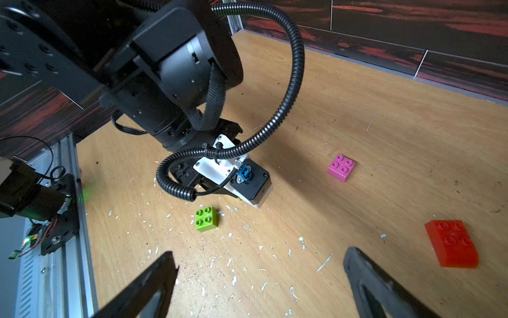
- If you read the image row by row starting at the top edge, which of the red brick at (450, 243) or the pink brick at (340, 167) comes up first?
- the pink brick
- Told to pick the object farther left in the photo, which should the robot choose: the red brick at (450, 243) or the pink brick at (340, 167)?
- the pink brick
- If the image were flipped so that left becomes right, which side of the red brick at (450, 243) would the pink brick at (340, 167) be on, left or right?
- right
